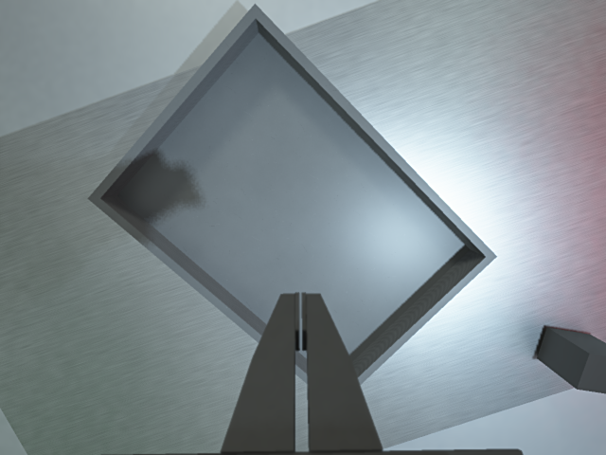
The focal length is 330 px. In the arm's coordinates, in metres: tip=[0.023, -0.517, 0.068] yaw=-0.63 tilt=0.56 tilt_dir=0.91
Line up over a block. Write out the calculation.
Block: pixel (575, 358)
Going straight down, the gripper lands at: (295, 224)
Offset right in the picture ~ 0.232 m
Offset up in the picture ~ -0.112 m
Picture right, in the arm's axes = (cos(yaw), sin(yaw)) = (cos(-0.63), sin(-0.63)) = (0.808, -0.589)
Picture up, in the arm's axes = (-sin(yaw), cos(yaw)) = (0.589, 0.808)
Move = offset right * picture right + offset up * picture up = 0.232 * (0.808, -0.589) + (-0.112) * (0.589, 0.808) = (0.121, -0.227) m
New position = tip + move = (0.023, -0.517) + (0.121, -0.227) = (0.144, -0.744) m
Length of the move = sqrt(0.121**2 + (-0.227)**2) = 0.257 m
Lined up before moving (within 0.02 m)? 0.257 >= 0.02, so no
